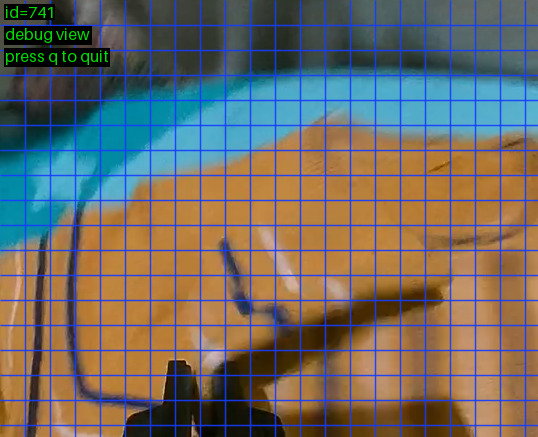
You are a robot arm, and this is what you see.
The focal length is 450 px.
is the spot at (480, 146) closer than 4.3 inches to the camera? no
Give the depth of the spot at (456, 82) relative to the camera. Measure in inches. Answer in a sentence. The range from the camera to the spot at (456, 82) is 9.9 inches.
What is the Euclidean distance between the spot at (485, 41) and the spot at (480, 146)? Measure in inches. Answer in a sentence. As the crow flies, the spot at (485, 41) to the spot at (480, 146) is 2.6 inches.
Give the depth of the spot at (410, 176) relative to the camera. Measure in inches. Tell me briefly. The spot at (410, 176) is at a depth of 8.4 inches.
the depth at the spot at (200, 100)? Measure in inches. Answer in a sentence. In camera coordinates, the spot at (200, 100) has a depth of 11.5 inches.
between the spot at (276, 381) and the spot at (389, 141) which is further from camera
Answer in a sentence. Of the spot at (276, 381) and the spot at (389, 141), the one with the larger depth is the spot at (389, 141).
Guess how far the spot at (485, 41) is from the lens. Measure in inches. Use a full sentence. The camera's distance to the spot at (485, 41) comes out to 8.8 inches.
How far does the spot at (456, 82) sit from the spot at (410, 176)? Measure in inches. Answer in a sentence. A straight line from the spot at (410, 176) to the spot at (456, 82) would be 3.5 inches long.
